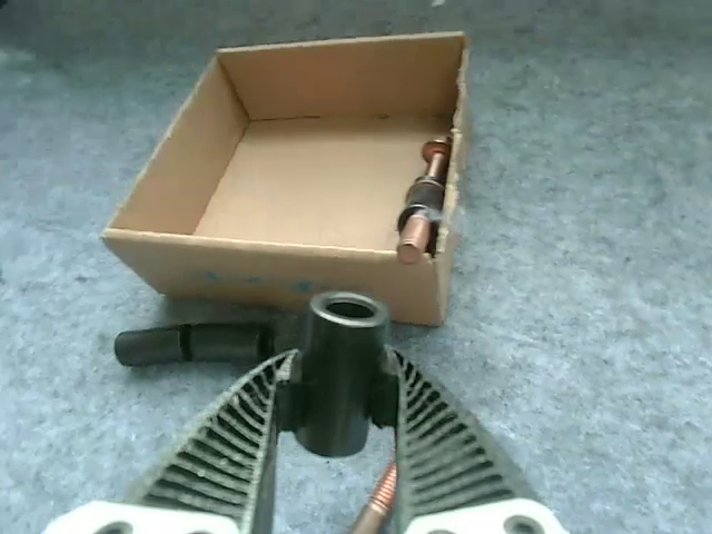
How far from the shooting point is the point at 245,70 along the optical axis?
0.307 metres

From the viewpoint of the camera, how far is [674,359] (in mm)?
193

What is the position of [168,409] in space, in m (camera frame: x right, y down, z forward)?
(-0.091, 0.064, 0.227)

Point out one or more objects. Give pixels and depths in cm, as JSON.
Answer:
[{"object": "box", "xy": [267, 272], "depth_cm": 21.3}, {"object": "upright black sleeve", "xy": [337, 333], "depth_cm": 10.2}]

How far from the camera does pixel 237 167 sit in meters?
0.317

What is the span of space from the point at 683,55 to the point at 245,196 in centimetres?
27.2

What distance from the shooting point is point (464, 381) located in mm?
206

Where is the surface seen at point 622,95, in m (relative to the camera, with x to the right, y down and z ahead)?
(0.143, -0.098, 0.285)

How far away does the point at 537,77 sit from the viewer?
1.015 feet

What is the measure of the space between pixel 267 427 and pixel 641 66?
1.012 ft

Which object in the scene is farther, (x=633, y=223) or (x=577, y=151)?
(x=577, y=151)

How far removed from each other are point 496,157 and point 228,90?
6.68 inches

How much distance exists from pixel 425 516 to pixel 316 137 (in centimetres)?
27.5

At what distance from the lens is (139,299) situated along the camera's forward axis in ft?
0.890

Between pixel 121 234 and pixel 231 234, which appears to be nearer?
pixel 121 234

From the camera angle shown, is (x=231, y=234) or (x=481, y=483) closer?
(x=481, y=483)

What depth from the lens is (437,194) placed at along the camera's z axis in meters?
0.219

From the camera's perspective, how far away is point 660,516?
0.164 meters
